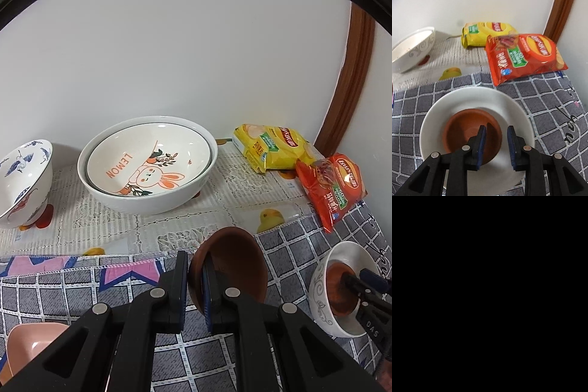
measured depth of the white bowl at (516,109): 11 cm
3D distance between the point at (478,119) and the white bowl at (516,109): 5 cm
camera range to the point at (460,73): 20 cm
the point at (517,64) depth: 17 cm
farther object (the point at (565,32) | the point at (478,119)): The point at (565,32)
measured depth of the point at (453,78): 20 cm
measured depth of the point at (487,100): 13 cm
